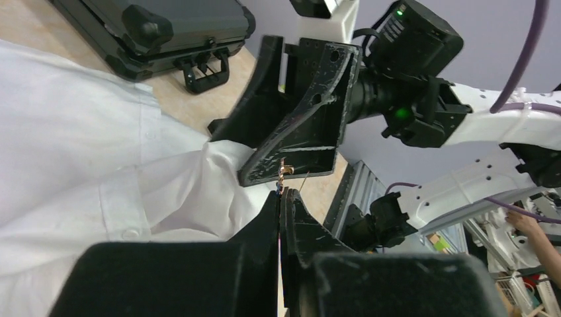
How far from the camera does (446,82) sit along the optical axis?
12.65 inches

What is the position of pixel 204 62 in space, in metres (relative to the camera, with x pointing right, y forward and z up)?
(-0.161, 0.569, 0.192)

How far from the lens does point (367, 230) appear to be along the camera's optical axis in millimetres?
584

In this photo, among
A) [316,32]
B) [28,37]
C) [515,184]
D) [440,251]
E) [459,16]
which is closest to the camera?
[316,32]

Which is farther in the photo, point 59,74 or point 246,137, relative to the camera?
point 59,74

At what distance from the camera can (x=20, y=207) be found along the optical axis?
0.283 metres

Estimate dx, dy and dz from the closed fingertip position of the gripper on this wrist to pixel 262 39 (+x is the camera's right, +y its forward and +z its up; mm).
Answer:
(-20, 102, 124)

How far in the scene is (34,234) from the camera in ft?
0.765

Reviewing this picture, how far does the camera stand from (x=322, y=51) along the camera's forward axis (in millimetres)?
223

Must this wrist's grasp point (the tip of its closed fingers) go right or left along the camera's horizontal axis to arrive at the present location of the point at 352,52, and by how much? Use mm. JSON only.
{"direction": "right", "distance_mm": 47}

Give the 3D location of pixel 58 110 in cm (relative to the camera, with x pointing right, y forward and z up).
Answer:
(-28.1, 35.1, 6.0)

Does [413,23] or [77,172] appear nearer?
[413,23]

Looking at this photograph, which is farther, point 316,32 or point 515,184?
point 515,184

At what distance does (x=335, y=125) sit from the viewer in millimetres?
223

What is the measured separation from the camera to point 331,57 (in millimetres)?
205

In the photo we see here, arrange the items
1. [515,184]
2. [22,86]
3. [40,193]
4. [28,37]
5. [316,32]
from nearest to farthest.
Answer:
[316,32], [40,193], [22,86], [28,37], [515,184]

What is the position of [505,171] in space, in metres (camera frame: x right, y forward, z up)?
(0.335, 0.429, -0.019)

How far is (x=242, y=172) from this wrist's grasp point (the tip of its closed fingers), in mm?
61

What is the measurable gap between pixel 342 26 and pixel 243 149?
12.5 cm

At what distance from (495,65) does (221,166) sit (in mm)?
717

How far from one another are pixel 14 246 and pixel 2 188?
0.089 m

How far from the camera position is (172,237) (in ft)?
0.889

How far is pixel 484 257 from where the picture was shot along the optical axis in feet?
4.498

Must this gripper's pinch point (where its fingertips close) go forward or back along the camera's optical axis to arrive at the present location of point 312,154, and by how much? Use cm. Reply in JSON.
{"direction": "forward", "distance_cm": 8.3}

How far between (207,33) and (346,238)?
1.618 feet

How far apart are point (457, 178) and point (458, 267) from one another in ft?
1.710

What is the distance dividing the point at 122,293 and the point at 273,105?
0.238m
